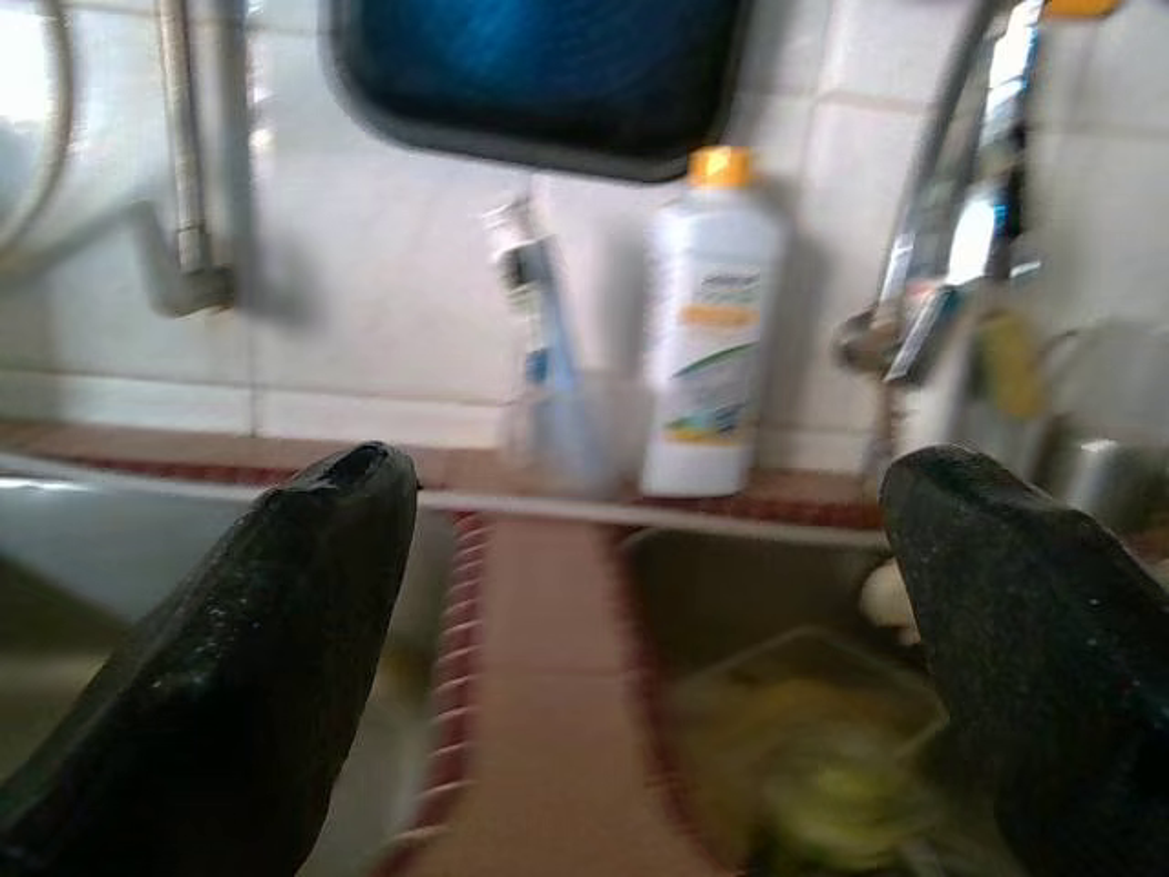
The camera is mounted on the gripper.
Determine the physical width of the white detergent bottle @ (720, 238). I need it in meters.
It's about 0.079 meters across.

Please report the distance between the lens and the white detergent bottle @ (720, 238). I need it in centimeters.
Maybe 45.5 centimeters.

